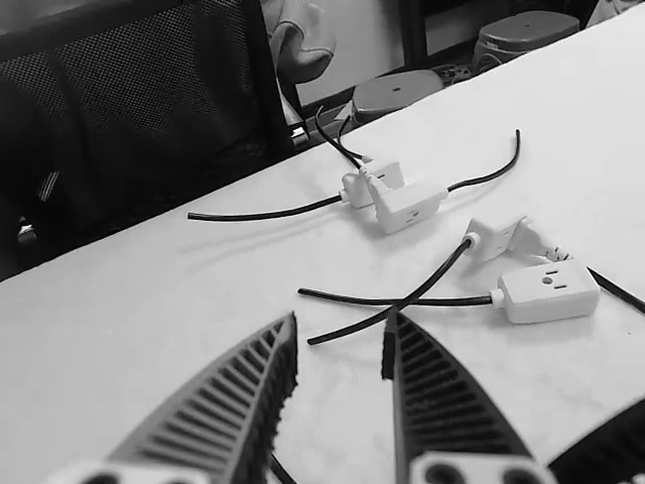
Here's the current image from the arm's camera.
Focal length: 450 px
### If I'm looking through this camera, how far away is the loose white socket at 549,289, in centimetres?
roughly 25.4 cm

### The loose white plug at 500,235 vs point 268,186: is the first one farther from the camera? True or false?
false

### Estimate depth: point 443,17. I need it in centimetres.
roughly 220.0 cm

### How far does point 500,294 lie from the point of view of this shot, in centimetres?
roughly 26.5 cm

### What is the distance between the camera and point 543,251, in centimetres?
roughly 29.5 cm

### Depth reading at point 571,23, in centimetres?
roughly 144.8 cm

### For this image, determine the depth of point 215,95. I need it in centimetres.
roughly 65.7 cm

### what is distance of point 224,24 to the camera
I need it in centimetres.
roughly 59.8 cm

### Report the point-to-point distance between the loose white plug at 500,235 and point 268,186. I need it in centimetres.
roughly 24.5 cm

